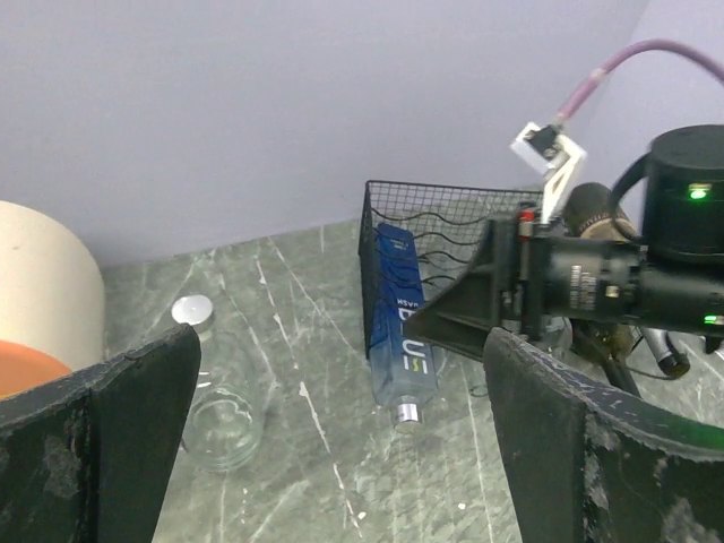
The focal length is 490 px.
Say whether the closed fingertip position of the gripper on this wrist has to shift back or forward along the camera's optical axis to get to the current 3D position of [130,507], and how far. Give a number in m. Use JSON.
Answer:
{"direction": "back", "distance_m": 0.045}

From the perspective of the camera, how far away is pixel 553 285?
0.320 meters

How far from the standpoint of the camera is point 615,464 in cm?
7.3

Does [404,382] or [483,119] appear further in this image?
[483,119]

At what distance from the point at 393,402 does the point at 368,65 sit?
440mm

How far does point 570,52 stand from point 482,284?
63.1 centimetres

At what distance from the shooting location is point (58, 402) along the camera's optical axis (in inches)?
3.29

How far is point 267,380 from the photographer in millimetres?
619

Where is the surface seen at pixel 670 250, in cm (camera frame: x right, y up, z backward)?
(17.9, 1.2, -28.2)

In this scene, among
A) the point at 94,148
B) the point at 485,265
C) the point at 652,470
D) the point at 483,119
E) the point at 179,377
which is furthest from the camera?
the point at 483,119

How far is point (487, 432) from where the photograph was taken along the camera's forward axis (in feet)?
1.969

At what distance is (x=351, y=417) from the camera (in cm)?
59.7

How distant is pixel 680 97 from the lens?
2.475 feet

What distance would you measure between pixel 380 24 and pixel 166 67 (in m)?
0.270

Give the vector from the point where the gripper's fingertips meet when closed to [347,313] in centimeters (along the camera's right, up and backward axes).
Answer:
(-1.4, -4.3, -55.7)

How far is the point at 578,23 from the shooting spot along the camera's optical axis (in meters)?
0.744

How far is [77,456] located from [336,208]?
74.8 centimetres

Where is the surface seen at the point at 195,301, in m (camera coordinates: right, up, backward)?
(-0.138, -0.025, -0.402)

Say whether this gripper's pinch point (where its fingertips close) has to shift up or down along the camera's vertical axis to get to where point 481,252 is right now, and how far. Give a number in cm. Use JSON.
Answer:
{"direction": "up", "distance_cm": 3.0}

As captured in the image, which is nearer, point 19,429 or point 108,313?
point 19,429

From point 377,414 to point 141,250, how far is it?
16.63 inches

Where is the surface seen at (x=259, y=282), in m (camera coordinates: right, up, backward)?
(-0.152, -0.016, -0.729)

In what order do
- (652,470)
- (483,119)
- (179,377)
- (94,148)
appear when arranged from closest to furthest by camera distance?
1. (652,470)
2. (179,377)
3. (94,148)
4. (483,119)

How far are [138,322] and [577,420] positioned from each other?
0.669m

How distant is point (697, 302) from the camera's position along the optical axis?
285 millimetres

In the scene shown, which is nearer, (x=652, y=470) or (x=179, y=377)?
(x=652, y=470)

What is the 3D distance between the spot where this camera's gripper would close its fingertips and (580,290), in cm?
22.1
